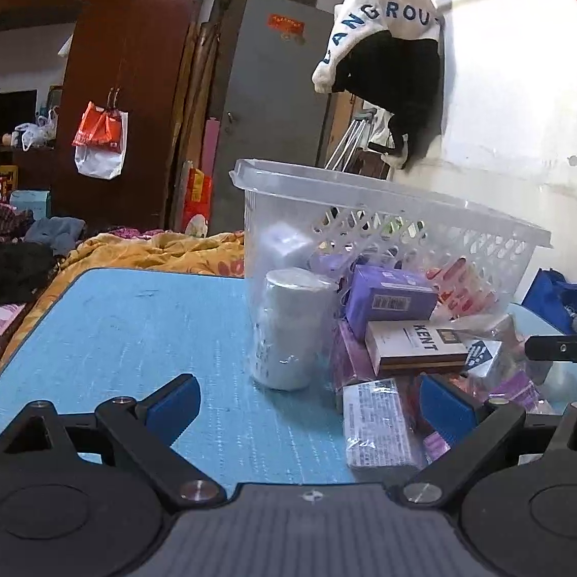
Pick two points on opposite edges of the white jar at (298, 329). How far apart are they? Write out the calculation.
Physical size: about 4.8 cm
Edge pixels: (254, 324), (331, 334)
Size in the image = sqrt((331 - 254)^2 + (334 - 324)^2) = 78 px
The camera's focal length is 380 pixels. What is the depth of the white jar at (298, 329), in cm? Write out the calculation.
Distance = focal length * physical size / size in the image = 380 * 4.8 / 78 = 23.4 cm
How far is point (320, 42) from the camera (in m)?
2.354
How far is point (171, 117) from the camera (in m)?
2.070
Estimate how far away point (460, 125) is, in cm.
118.6
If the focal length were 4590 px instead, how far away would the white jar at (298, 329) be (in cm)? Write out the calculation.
Distance = focal length * physical size / size in the image = 4590 * 4.8 / 78 = 282.5 cm
